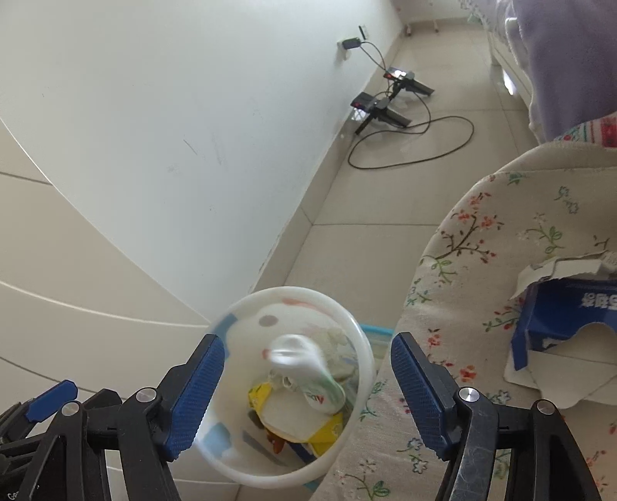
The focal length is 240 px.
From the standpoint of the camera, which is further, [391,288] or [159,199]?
[391,288]

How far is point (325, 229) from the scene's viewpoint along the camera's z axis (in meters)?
0.742

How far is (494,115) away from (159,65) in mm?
1051

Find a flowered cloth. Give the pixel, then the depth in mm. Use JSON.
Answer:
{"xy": [501, 239], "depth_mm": 166}

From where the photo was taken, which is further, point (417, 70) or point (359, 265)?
point (417, 70)

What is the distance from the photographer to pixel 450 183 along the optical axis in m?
0.651

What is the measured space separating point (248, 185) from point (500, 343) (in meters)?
0.566

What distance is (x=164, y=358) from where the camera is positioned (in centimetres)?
31.9

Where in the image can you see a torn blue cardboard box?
(567, 320)

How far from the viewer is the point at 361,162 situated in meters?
0.864

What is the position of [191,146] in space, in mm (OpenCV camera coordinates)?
(-229, -214, 453)

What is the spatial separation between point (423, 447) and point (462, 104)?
1.188 meters

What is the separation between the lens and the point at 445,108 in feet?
2.908

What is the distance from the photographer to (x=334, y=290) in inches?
24.13

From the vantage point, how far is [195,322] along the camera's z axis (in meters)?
0.372

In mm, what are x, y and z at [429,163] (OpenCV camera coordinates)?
(354, -286, 732)

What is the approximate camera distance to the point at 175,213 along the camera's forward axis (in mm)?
441

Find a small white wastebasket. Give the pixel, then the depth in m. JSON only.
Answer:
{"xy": [361, 347], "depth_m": 0.193}

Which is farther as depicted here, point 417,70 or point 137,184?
point 417,70

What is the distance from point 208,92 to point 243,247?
0.351 m
